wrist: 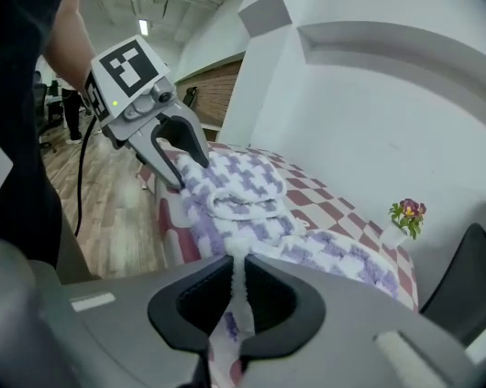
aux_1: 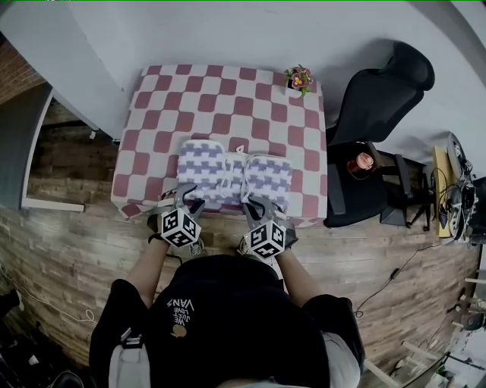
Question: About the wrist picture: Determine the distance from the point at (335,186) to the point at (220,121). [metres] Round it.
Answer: 1.37 metres

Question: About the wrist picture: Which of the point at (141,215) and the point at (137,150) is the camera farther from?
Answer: The point at (141,215)

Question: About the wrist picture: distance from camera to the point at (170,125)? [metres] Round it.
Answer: 0.18 metres

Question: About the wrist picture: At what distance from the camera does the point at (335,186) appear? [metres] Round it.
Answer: 0.56 metres

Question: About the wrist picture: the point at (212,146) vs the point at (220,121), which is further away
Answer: The point at (220,121)

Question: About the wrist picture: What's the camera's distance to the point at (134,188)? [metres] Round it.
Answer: 1.16 metres

